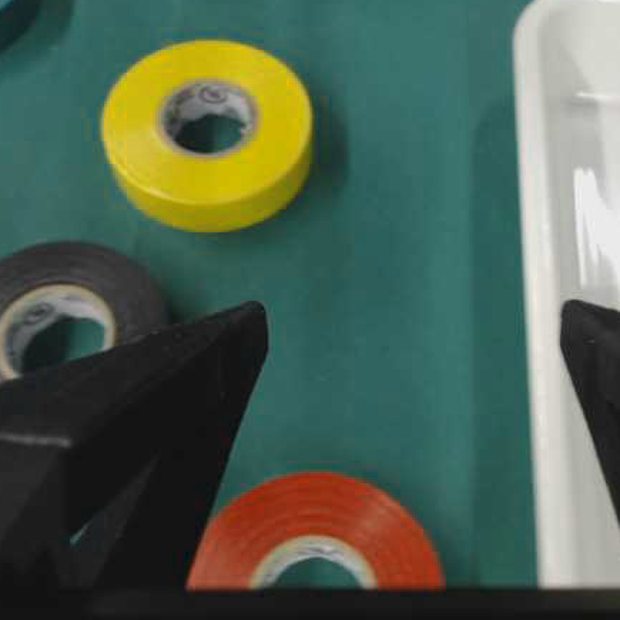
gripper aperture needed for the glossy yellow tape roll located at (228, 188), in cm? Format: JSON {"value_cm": 7.2}
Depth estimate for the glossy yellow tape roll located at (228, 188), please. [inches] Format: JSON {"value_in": 12.4}
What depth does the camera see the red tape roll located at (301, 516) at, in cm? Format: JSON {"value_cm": 26.5}
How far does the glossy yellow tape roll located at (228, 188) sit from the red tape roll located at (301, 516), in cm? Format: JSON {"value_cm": 11.5}
